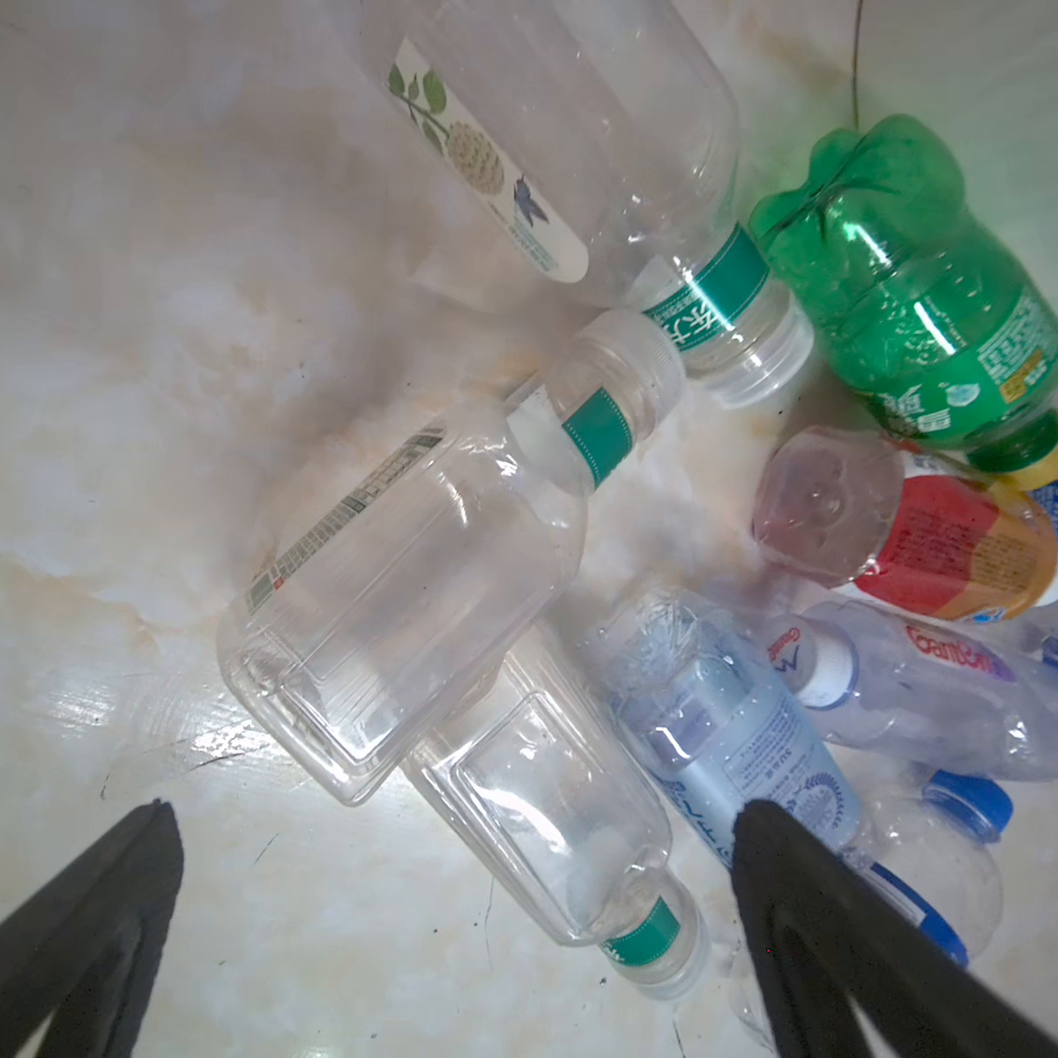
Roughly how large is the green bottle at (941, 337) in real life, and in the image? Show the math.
Physical span ~ 16.2 cm
Endpoints: (817, 143), (1037, 487)
Span in pixels = sqrt((1037 - 817)**2 + (487 - 143)**2) = 408 px
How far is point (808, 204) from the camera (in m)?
0.20
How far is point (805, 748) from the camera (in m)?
0.21
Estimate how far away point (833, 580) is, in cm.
21.4
